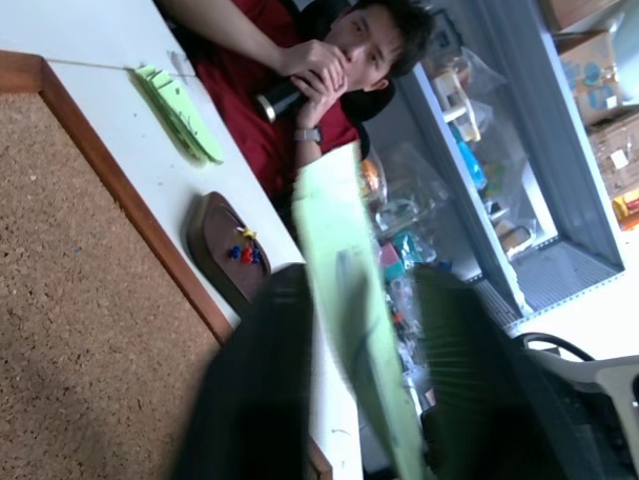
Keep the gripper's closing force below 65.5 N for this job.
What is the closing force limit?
65.5 N
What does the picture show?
A gripper holds a pale green strip over a white table with a framed cork board and a dish of pushpins, while a person in a red shirt sits near cluttered shelves.
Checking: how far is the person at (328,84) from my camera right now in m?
Roughly 0.806 meters
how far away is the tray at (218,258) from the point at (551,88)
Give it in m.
Roughly 1.081 meters
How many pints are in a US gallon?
8 pints
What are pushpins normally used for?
They are used to fix paper or notes to a soft board.
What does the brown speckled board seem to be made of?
Cork
